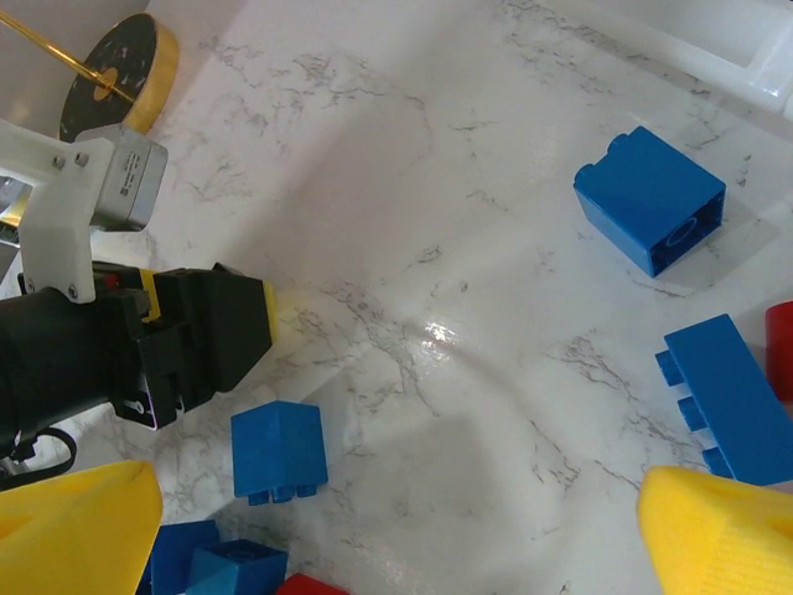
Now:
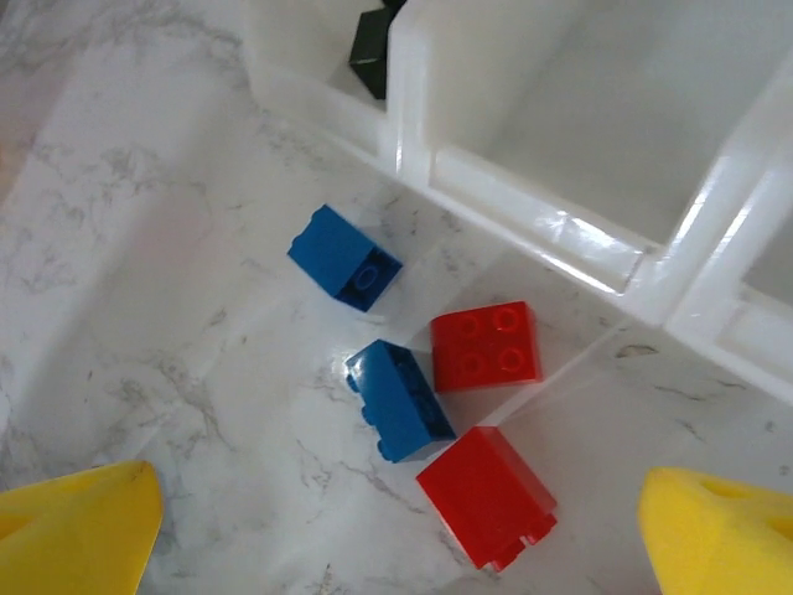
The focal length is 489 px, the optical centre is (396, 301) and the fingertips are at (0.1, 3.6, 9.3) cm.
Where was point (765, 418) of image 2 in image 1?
out of view
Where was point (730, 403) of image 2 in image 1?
out of view
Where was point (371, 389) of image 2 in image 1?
[710, 381]
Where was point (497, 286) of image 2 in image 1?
out of view
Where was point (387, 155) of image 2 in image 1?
[772, 67]
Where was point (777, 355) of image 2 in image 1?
out of view
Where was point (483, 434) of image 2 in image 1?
out of view
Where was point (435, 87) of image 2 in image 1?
out of view
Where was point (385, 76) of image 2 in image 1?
out of view
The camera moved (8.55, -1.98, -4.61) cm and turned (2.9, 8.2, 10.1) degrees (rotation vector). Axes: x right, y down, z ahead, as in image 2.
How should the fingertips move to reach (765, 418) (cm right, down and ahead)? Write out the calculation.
Same point in image 1: out of view, so can't triangulate
Depth by eye ≈ 16.9 cm
Right of the camera ≈ 12.9 cm
Down from the camera ≈ 4.1 cm
Offset = (right, down, depth) - fingertips = (12.9, 4.1, 16.9) - (0.1, 3.6, 9.3) = (12.8, 0.5, 7.6) cm
Between the fingers? no
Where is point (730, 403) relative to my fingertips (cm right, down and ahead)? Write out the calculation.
Same point in image 1: out of view, so can't triangulate
Depth by eye ≈ 17.4 cm
Right of the camera = (x - centre x) × depth / focal length = (730 - 396) × 17.4 / 489 = 11.9 cm
Down from the camera = (y - centre y) × depth / focal length = (403 - 301) × 17.4 / 489 = 3.6 cm
Offset = (right, down, depth) - fingertips = (11.9, 3.6, 17.4) - (0.1, 3.6, 9.3) = (11.8, 0.0, 8.1) cm
Between the fingers? no
